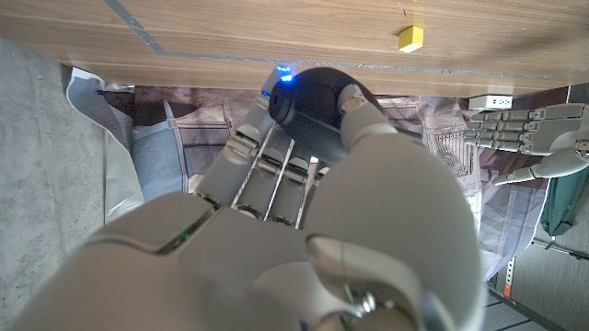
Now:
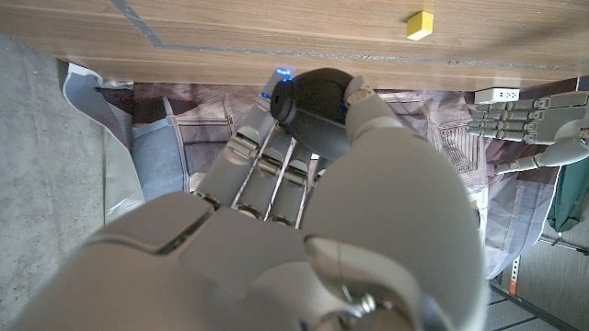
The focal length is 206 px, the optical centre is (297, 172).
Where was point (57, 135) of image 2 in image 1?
[60, 137]
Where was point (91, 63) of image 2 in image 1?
[94, 68]
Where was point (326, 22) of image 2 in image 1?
[322, 34]
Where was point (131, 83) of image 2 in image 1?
[132, 86]
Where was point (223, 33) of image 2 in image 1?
[223, 43]
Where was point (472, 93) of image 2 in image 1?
[466, 99]
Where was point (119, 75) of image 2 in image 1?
[120, 79]
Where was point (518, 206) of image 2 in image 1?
[511, 210]
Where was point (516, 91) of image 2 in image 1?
[509, 98]
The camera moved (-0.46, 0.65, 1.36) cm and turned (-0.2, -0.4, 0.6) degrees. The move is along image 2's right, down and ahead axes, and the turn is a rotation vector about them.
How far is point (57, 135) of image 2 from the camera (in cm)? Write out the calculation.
Match in image 1: (60, 137)
Lens distortion: small
Corrected for the turn = (60, 137) rotated by (0.2, 0.4, -0.6) degrees = (63, 139)
Parallax in x = 63 - 57 = 6 px, too small to triangulate
Depth by eye: about 43.1 cm
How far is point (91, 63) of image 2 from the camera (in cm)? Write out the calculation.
Match in image 1: (94, 68)
Lens distortion: small, but non-square pixels can throw off triangulation
Depth by eye: about 45.0 cm
